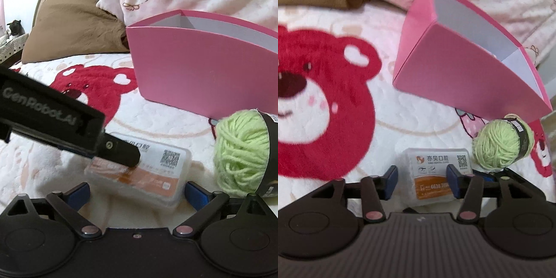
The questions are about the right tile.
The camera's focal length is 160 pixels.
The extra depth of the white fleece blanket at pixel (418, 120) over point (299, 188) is 9.5 cm.
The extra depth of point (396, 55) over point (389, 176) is 10.6 cm.
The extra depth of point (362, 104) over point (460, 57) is 2.9 cm.
